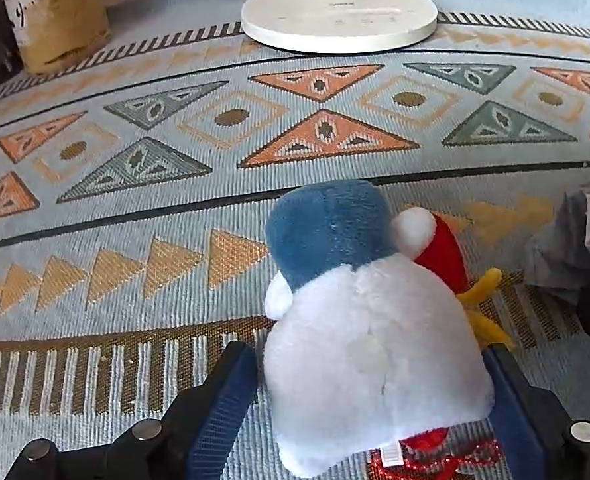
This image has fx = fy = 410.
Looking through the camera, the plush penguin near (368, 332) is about 90 millimetres away.
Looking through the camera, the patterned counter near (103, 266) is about 158 millimetres away.
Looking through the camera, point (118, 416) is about 119 millimetres away.
